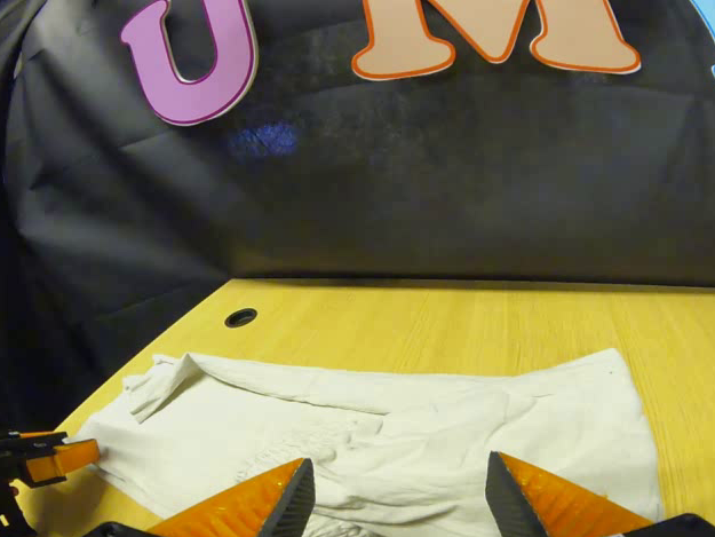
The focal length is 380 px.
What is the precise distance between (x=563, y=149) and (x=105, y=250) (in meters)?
0.833

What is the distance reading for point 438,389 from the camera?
0.316 metres

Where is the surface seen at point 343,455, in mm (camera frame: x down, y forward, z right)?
(159, 244, -13)

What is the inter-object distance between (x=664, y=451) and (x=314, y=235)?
570mm

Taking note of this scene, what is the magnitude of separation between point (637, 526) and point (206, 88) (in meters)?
0.649

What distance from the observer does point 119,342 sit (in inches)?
28.39

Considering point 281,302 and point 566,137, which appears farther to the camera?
point 281,302

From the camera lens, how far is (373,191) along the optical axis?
1.681 feet

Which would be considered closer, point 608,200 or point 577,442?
point 577,442

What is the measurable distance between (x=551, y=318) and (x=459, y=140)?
0.293 meters

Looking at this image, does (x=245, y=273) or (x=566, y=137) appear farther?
(x=245, y=273)

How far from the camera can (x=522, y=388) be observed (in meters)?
0.265

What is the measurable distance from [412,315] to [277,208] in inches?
11.26

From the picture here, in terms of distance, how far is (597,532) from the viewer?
0.198 feet

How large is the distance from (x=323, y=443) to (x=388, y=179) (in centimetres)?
38.3

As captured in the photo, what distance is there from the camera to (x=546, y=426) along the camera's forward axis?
217 mm

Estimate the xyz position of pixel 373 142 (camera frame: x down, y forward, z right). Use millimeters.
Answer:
(-193, 467, 18)

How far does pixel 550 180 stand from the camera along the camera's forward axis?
415 millimetres

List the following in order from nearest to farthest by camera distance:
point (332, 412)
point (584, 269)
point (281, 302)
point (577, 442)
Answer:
point (577, 442) → point (332, 412) → point (584, 269) → point (281, 302)

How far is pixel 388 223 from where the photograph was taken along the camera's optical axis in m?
0.537

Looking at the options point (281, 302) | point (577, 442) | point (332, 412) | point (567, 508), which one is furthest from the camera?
point (281, 302)

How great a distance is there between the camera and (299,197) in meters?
0.554

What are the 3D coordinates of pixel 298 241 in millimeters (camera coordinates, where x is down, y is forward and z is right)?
(-53, 608, -100)
